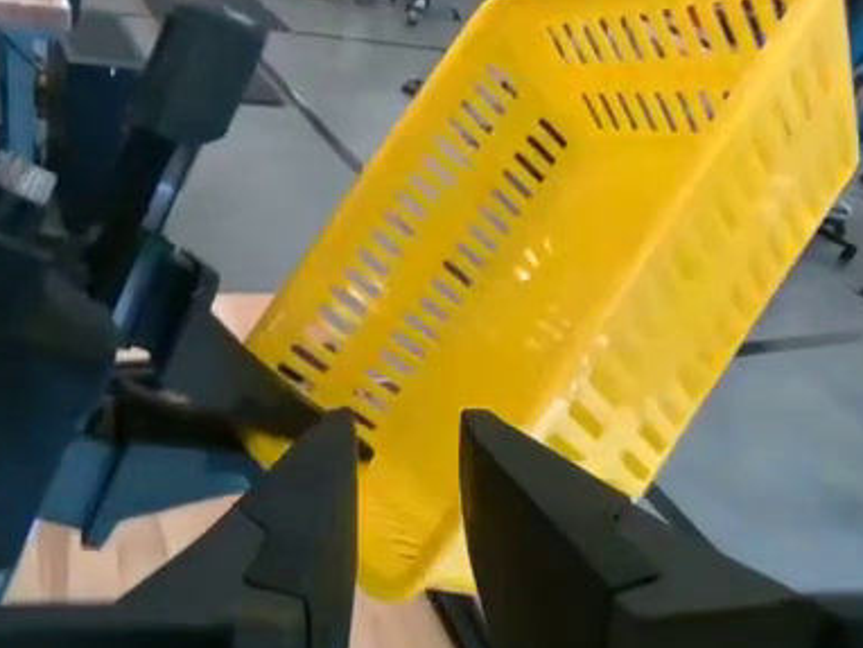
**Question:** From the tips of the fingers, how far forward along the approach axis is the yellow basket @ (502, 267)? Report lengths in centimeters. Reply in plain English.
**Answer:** Along the gripper's pointing direction, the yellow basket @ (502, 267) lies ahead of the fingertips by 19.4 centimeters.

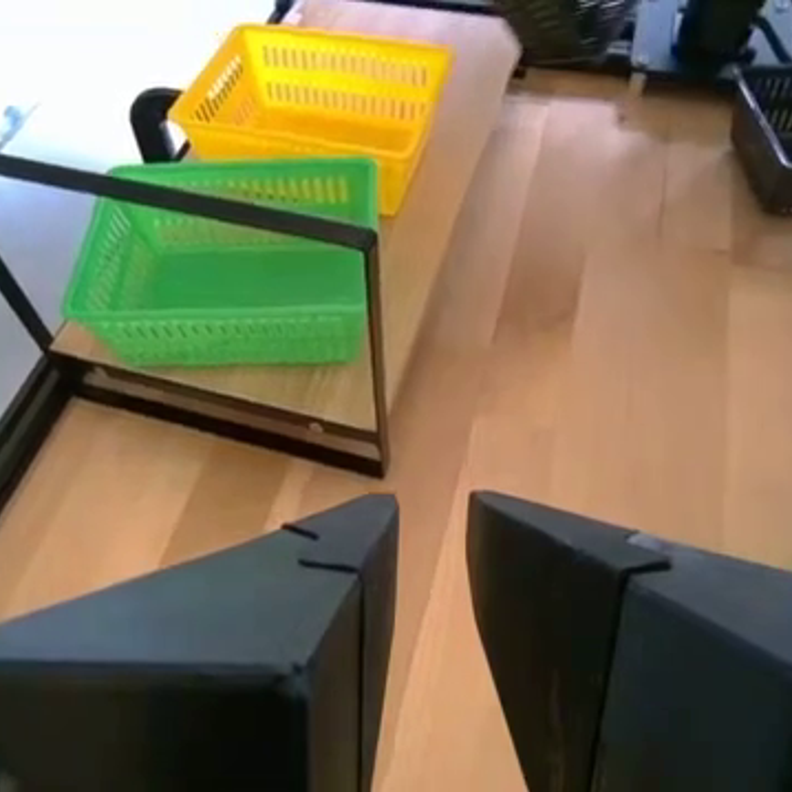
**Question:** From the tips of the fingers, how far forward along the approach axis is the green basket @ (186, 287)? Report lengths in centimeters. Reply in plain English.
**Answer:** Along the gripper's pointing direction, the green basket @ (186, 287) lies ahead of the fingertips by 32.9 centimeters.

